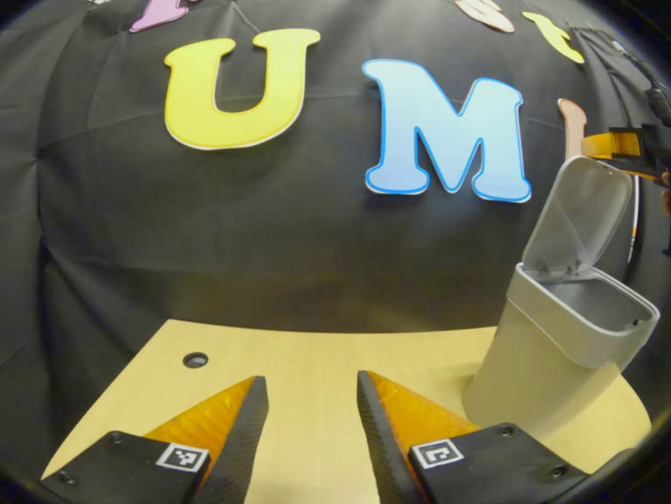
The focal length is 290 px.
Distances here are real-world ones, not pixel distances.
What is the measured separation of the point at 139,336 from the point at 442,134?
979mm

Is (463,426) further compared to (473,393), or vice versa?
(473,393)

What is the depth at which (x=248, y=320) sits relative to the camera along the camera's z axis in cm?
61.4

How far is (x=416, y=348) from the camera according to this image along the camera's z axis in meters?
0.59

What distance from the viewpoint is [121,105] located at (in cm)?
45.4

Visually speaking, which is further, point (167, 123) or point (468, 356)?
point (468, 356)

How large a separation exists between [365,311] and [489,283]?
303 mm

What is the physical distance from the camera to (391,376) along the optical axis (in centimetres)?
50.2

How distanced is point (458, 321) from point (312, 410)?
16.19 inches

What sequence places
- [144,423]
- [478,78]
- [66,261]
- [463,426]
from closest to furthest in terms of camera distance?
[463,426], [144,423], [478,78], [66,261]

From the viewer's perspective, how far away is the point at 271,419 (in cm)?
37.9

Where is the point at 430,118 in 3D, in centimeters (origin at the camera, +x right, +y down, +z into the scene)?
(19.6, -30.1, 48.0)

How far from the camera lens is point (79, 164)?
1.600 ft

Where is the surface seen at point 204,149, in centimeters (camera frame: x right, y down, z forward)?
(-26.6, -24.4, 49.6)

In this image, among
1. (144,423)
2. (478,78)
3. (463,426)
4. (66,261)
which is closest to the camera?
(463,426)

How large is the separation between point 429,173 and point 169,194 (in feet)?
1.81

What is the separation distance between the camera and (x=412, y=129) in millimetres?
488

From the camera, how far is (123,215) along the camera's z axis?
536 millimetres

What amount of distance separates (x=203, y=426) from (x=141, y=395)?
475 mm

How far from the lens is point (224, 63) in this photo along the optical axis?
444mm

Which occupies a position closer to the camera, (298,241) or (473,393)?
(473,393)

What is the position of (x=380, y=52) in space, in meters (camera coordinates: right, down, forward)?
(0.110, -0.480, 0.445)

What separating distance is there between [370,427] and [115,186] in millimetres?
742
